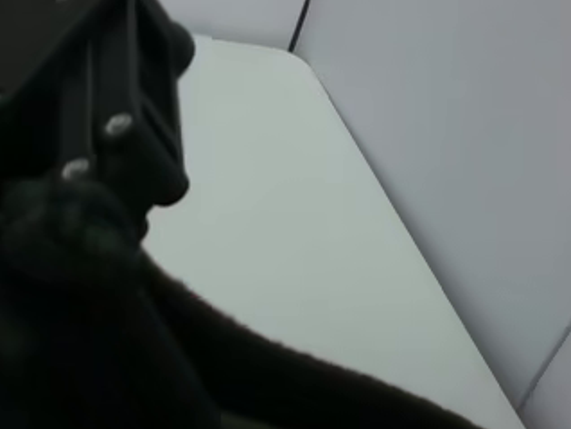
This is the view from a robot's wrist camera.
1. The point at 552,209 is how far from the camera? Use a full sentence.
The distance between the camera and the point at 552,209 comes out to 0.63 m.
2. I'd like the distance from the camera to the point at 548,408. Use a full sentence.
The distance from the camera to the point at 548,408 is 0.62 m.
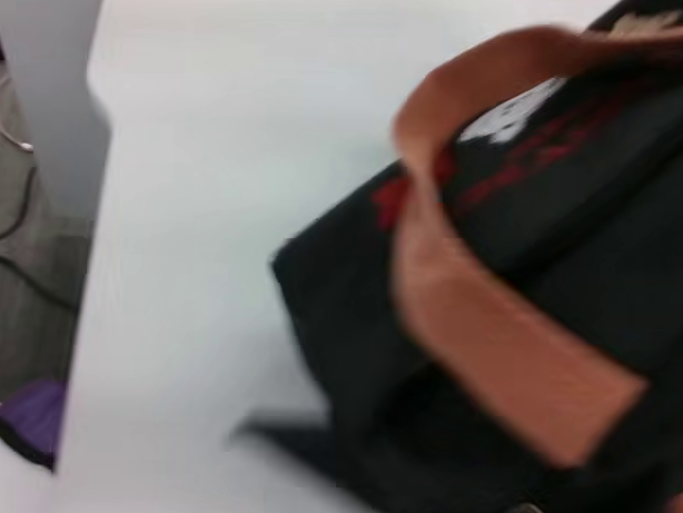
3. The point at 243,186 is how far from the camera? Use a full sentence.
The distance between the camera and the point at 243,186 comes out to 0.46 m.
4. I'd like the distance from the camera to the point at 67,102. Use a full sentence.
The distance from the camera to the point at 67,102 is 0.95 m.
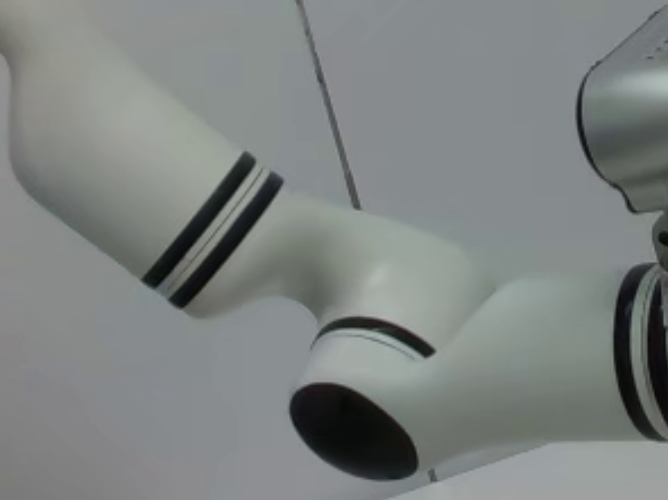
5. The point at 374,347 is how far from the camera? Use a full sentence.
The distance between the camera and the point at 374,347 comes out to 0.51 m.
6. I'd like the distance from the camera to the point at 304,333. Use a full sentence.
The distance from the camera to the point at 304,333 is 0.90 m.
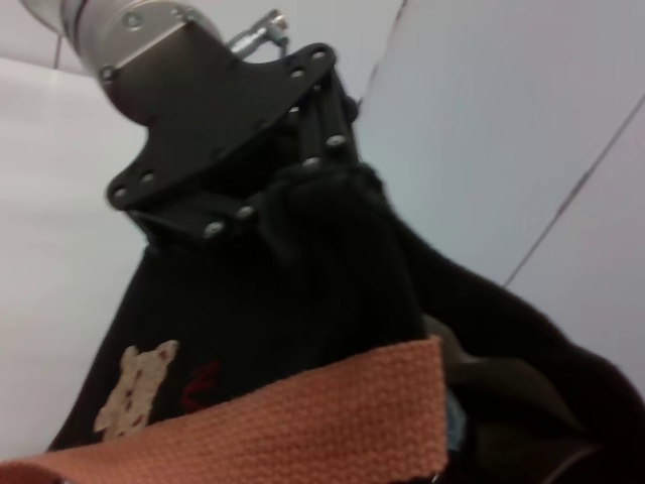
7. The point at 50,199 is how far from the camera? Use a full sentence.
The distance between the camera and the point at 50,199 comes out to 0.55 m.
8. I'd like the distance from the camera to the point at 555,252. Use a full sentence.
The distance from the camera to the point at 555,252 is 0.55 m.
